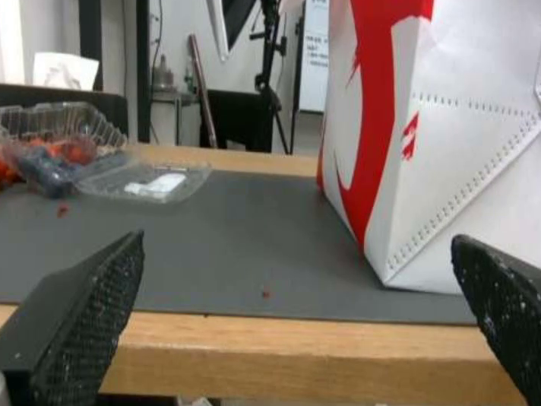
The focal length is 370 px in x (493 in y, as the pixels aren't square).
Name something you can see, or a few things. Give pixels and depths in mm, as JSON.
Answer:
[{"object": "takeout bag", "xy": [507, 141], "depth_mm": 240}]

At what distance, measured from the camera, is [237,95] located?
2714 mm

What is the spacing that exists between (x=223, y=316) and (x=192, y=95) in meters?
2.23

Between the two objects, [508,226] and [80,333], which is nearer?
[80,333]

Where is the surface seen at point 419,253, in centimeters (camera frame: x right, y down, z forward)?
(9.9, 2.5, 24.5)

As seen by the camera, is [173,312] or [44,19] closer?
[173,312]

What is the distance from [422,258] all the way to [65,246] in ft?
0.85

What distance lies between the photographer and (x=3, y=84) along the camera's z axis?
673 millimetres

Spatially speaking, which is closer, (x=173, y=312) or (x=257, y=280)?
(x=173, y=312)

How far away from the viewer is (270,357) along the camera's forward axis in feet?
0.60

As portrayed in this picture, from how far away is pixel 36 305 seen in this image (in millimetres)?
82

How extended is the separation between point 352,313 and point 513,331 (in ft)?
0.42

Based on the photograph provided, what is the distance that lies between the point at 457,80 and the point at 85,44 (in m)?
0.92

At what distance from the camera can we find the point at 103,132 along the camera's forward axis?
546 millimetres

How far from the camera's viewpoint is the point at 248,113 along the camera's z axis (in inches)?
106.61

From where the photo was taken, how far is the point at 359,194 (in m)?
0.30

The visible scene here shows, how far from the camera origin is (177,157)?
72.0 cm

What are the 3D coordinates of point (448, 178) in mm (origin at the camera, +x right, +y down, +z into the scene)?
(115, -12, 239)
